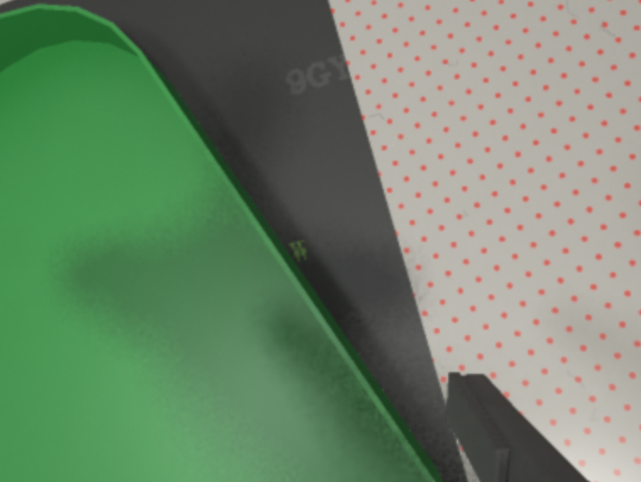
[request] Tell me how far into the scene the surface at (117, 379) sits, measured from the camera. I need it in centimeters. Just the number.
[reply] 27
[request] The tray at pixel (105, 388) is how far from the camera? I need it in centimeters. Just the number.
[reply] 27
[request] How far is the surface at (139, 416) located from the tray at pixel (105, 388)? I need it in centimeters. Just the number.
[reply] 2
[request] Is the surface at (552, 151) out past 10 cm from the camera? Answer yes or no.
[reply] yes
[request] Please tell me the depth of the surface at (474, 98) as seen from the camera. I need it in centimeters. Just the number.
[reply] 27
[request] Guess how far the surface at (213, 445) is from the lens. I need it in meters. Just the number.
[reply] 0.26
